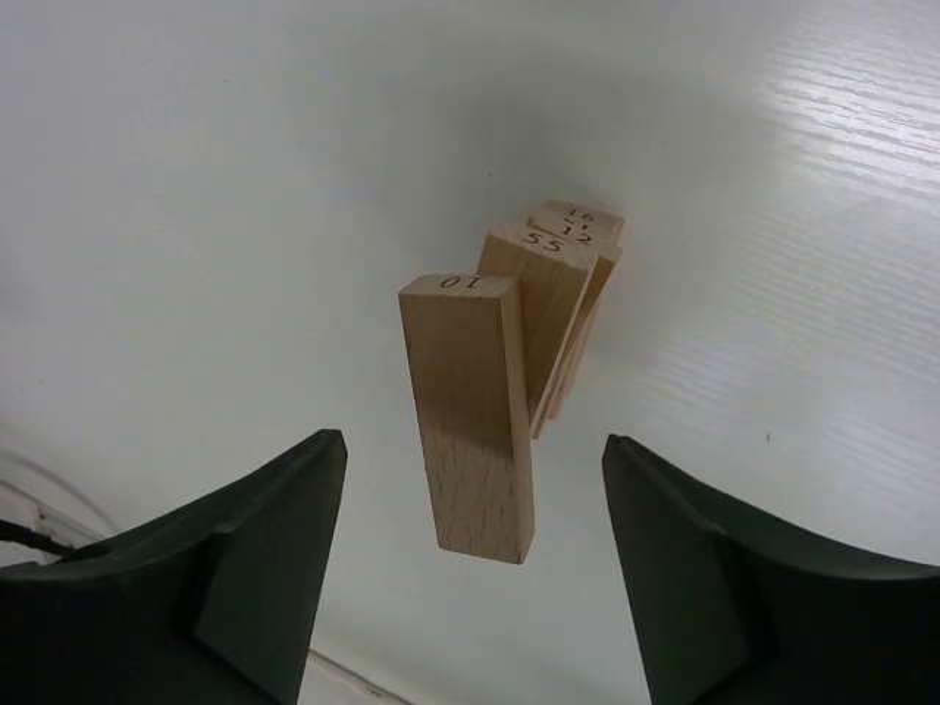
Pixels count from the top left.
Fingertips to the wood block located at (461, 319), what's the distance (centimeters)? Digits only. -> 4.0
